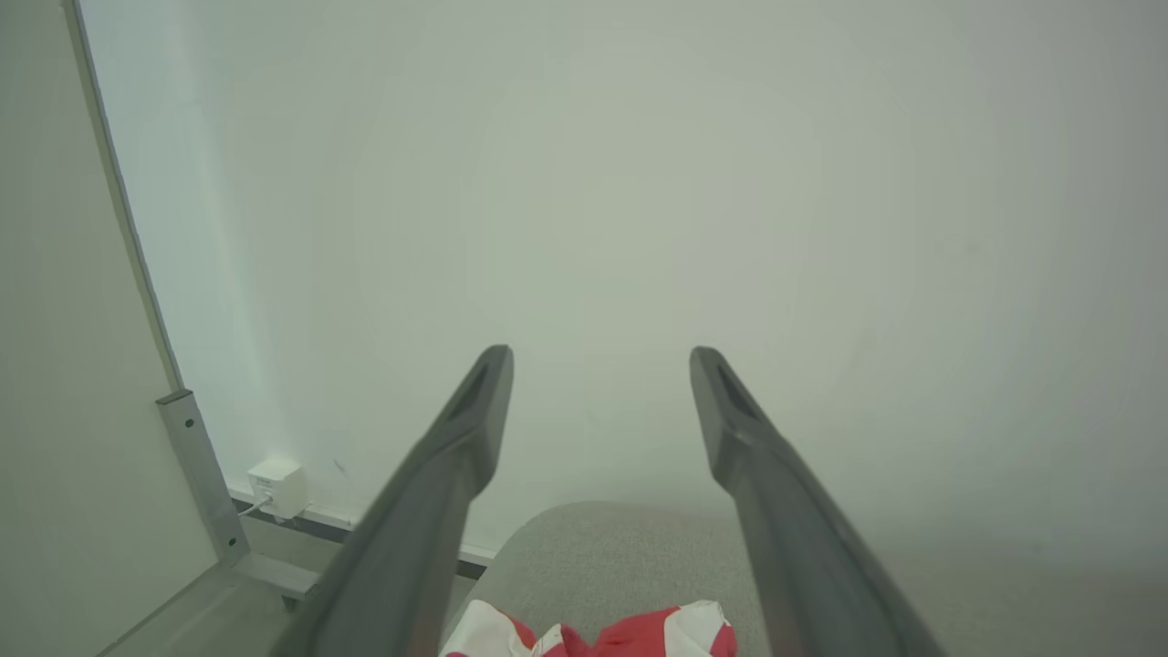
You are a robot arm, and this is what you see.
Input: 0.06 meters wide hole, the small white box pass or not
Output: No
Input: Is the garment nearer the camera than the small white box, or is it the reverse? Tell me briefly.
Output: the garment
